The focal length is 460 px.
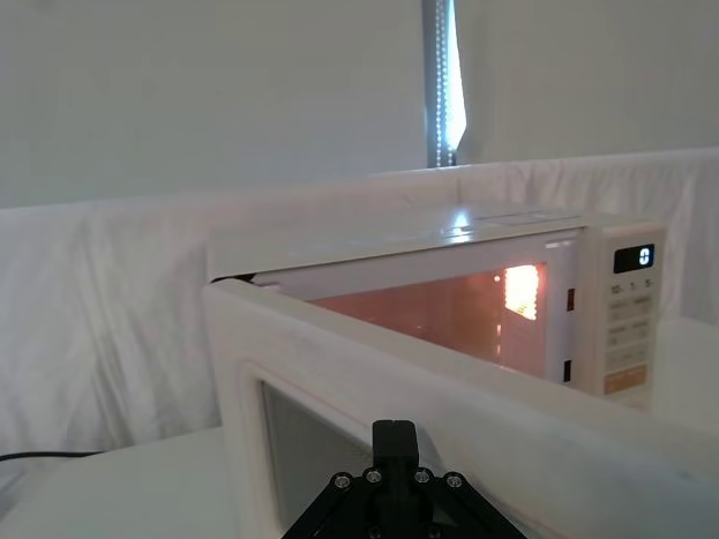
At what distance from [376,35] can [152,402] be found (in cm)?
76.6

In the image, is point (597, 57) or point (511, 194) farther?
point (597, 57)

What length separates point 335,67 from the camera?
0.885 m

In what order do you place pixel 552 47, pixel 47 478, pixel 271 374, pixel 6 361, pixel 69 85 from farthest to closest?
pixel 552 47 → pixel 69 85 → pixel 6 361 → pixel 47 478 → pixel 271 374

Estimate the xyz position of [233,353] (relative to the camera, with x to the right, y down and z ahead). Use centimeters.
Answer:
(-8.3, 5.6, 30.5)

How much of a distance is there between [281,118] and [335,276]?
2.033 ft

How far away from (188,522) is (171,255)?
328 millimetres

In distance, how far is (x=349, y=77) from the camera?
2.937ft

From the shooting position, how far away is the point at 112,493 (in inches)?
19.45

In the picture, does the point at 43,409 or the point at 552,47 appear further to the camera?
the point at 552,47

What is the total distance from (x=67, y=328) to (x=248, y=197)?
28.9cm

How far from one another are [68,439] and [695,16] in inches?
57.21

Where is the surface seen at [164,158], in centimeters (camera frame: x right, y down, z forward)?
(-35.0, -19.9, 82.3)

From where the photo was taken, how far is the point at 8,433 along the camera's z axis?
0.594 meters

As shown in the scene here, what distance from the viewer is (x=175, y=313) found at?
0.633 metres

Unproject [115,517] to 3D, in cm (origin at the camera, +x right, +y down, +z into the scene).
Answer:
(-24.4, 24.9, 45.8)

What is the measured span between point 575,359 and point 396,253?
0.221 m

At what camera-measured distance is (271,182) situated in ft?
2.917

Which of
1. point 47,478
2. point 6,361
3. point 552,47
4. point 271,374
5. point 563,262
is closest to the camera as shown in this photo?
point 271,374

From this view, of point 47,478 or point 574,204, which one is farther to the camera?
point 574,204

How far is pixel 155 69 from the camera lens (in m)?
0.791

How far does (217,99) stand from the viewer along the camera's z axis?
0.836 meters

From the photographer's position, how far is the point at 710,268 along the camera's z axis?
966mm
